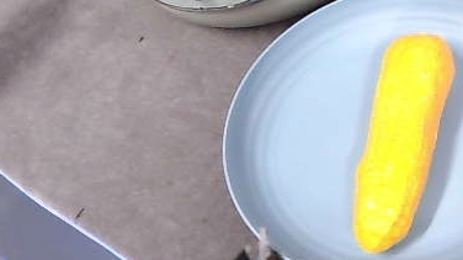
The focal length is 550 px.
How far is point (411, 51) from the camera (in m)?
0.313
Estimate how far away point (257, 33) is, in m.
0.422
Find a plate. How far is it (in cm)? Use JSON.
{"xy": [287, 126], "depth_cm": 36.5}
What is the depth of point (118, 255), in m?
0.371
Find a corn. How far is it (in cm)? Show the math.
Pixel: (402, 142)
Edges: (374, 253), (426, 33)
Span in pixels = √((426 - 374)² + (253 - 33)²) = 226 px
Physical span ≈ 12.8 cm
Distance = focal length · physical span / span in pixels = 550 · 12.8 / 226 = 31.2 cm
